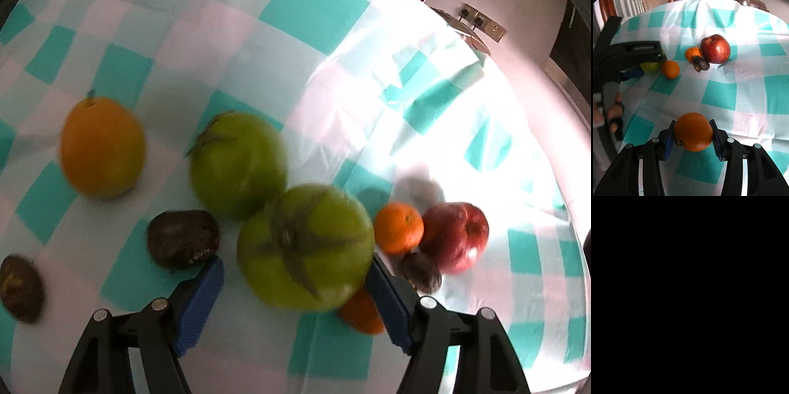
Can you tell how far the dark fruit at [701, 64] is from the camera in meters? Digits only.
0.202
From where this photo was taken, how far away is the red apple at [715, 49] in meters? Digits only.
0.184
If you measured from the camera, how much farther would the surface at [664, 87] be than the surface at [742, 139] in meters? Digits only.
0.087
I'd like the distance from the camera to the surface at [737, 28]. (Unit: meters) Digits only.
0.170
What is the depth separation between the surface at [756, 106] and the surface at [717, 114], the farther of the two in meters? Digits only.
0.041
